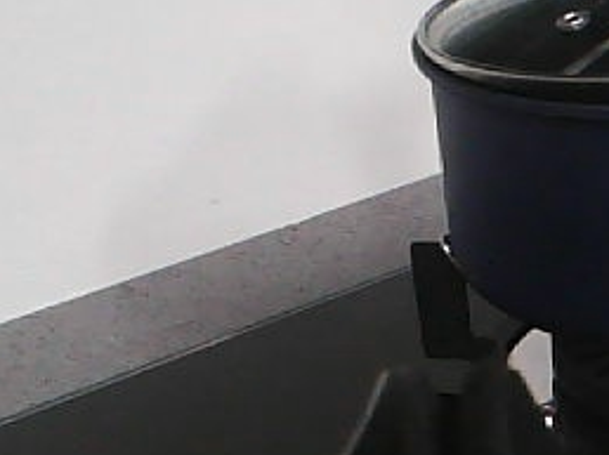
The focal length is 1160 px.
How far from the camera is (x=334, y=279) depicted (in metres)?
0.57

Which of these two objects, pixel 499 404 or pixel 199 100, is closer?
pixel 499 404

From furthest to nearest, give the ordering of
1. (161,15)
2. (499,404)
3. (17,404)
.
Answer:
(161,15), (17,404), (499,404)

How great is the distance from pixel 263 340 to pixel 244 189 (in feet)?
0.35

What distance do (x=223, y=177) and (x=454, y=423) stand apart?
1.647 ft

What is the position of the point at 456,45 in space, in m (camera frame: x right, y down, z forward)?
(0.046, -0.056, 0.352)

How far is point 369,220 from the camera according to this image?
61.9 centimetres

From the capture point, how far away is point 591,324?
0.34 metres

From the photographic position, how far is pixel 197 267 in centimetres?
60.1

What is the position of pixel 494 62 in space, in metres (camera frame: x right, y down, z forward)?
(0.055, -0.048, 0.331)

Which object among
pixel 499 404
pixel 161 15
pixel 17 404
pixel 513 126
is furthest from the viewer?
pixel 161 15

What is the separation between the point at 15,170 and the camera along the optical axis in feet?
1.81

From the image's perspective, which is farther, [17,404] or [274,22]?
[274,22]

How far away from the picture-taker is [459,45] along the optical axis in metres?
0.35

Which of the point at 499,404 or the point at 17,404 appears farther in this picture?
the point at 17,404

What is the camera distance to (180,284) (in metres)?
0.59

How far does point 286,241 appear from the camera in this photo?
612 mm

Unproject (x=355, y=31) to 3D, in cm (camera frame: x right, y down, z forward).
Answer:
(2.6, -10.1, 59.9)

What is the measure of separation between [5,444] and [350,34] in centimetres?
25.5

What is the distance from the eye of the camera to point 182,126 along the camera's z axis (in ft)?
1.90

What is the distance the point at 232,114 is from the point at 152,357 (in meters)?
0.13

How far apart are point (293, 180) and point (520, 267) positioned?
282mm

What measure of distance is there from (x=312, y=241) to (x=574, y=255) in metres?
0.29
